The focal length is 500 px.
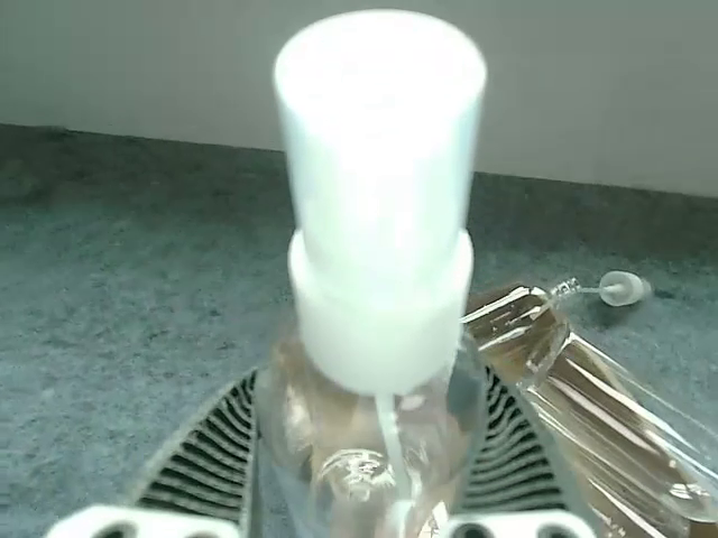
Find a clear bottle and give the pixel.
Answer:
(370,476)

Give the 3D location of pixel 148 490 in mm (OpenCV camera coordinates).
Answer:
(-33, 33, 76)

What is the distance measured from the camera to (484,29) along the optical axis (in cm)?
36.3

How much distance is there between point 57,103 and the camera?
1.409 feet

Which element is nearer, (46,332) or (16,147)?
(46,332)

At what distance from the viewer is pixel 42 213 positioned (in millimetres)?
363

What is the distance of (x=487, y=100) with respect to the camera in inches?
15.82

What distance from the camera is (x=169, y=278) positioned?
331 mm

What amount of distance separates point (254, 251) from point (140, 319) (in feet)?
0.284

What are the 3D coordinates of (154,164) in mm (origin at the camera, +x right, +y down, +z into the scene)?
(-178, -86, 415)

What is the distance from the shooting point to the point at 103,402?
267 mm

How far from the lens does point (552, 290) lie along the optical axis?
355 millimetres

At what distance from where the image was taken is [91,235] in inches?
13.84

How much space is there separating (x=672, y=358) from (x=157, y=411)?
310 mm

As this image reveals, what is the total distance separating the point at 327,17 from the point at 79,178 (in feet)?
0.741

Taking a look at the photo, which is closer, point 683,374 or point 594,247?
point 683,374

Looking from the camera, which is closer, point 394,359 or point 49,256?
point 394,359

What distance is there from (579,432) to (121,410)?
23.7 centimetres
